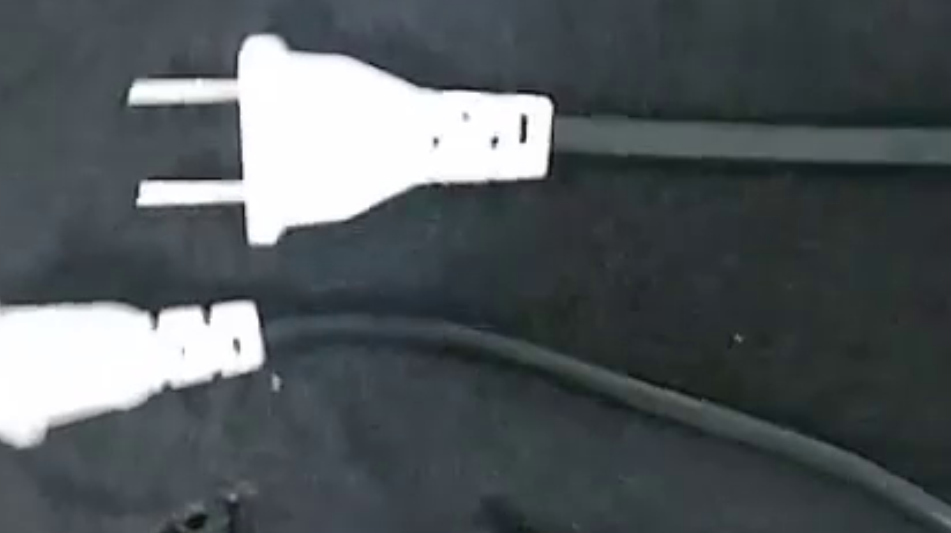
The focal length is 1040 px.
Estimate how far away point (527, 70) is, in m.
0.13
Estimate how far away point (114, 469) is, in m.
0.16
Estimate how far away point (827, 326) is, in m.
0.14
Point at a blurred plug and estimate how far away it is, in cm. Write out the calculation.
Position in the image: (68, 363)
Opposite edges: (59, 424), (63, 302)
Span in the image = sqrt((63 - 59)^2 + (424 - 302)^2) = 122 px
Real span: about 1.8 cm
Depth = focal length * real span / span in the image = 1040 * 1.8 / 122 = 15.3 cm
